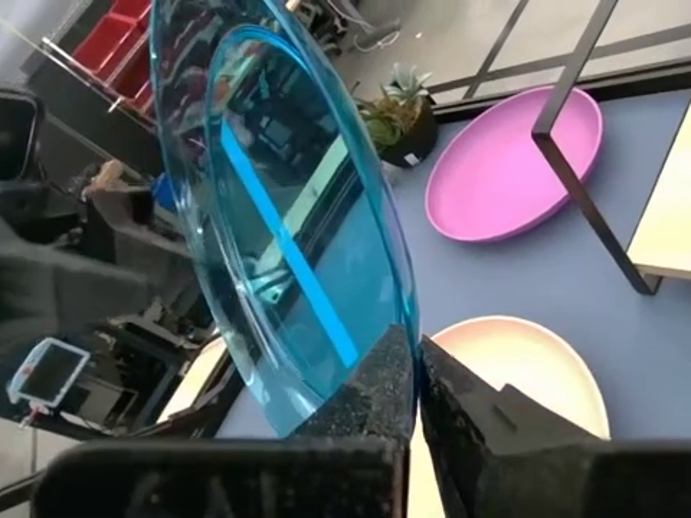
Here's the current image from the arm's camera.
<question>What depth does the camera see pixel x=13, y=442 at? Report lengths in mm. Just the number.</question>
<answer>3797</answer>
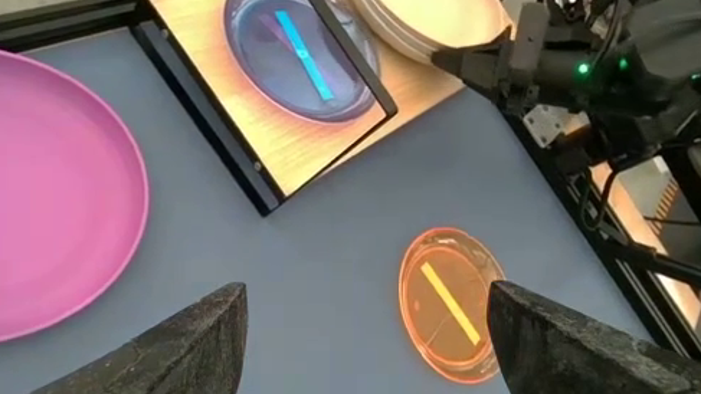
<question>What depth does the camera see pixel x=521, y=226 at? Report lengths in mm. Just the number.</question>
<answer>599</answer>
